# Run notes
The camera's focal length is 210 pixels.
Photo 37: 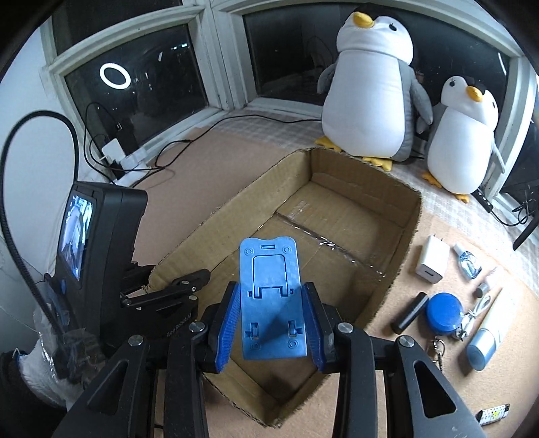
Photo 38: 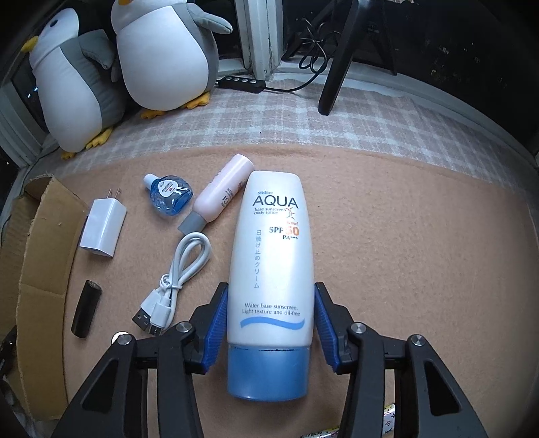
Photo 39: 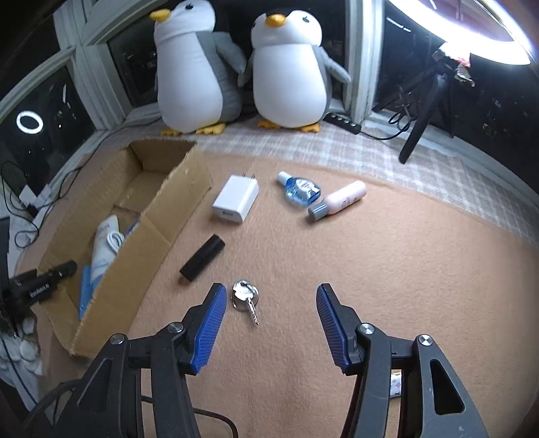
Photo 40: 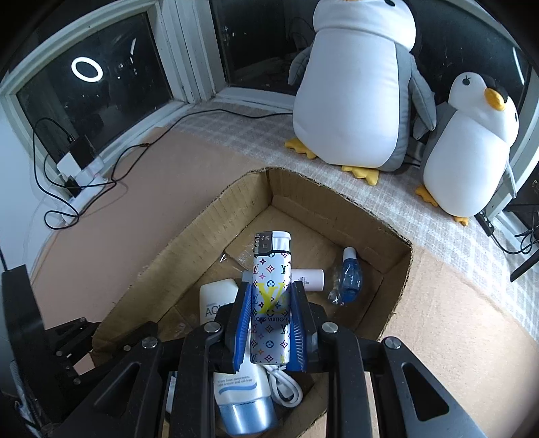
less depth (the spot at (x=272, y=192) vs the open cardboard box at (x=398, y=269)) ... open cardboard box at (x=398, y=269)
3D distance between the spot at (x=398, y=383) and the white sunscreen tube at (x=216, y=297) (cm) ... 16.1
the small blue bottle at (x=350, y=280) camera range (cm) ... 16.4
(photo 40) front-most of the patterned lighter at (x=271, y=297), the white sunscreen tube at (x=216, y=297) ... patterned lighter
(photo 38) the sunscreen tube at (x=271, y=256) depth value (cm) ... 10.5
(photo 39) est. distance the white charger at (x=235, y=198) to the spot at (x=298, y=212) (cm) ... 6.8
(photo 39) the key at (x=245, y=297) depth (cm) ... 17.4
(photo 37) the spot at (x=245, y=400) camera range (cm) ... 11.2
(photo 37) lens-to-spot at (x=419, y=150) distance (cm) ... 33.0
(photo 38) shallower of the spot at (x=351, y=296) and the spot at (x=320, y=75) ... spot at (x=351, y=296)
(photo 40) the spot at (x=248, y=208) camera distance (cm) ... 22.2
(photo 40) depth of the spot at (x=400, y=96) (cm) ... 16.8
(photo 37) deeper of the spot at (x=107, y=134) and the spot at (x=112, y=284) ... spot at (x=107, y=134)
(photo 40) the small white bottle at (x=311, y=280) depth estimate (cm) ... 17.2
